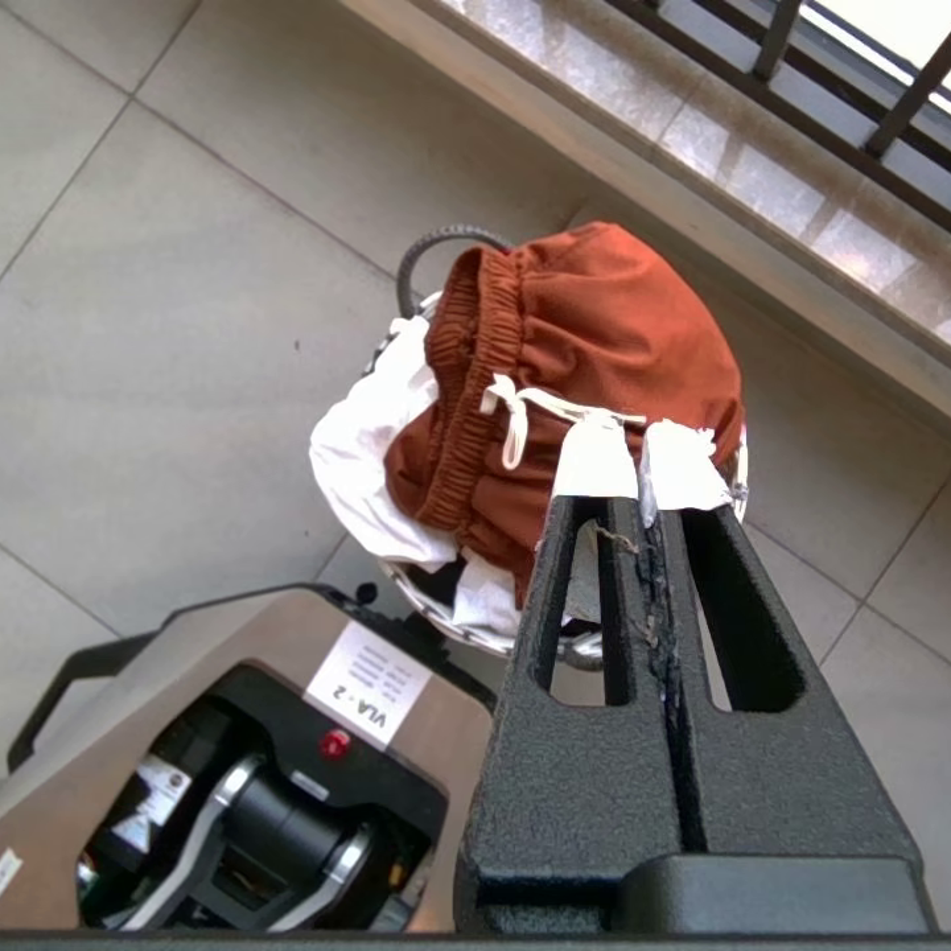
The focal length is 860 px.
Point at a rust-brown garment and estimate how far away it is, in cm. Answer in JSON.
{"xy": [572, 315], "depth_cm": 68.2}
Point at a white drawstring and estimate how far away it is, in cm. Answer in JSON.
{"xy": [501, 391], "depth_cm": 67.5}
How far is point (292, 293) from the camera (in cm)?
119.9
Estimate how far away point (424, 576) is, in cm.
80.6
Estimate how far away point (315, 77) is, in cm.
122.3
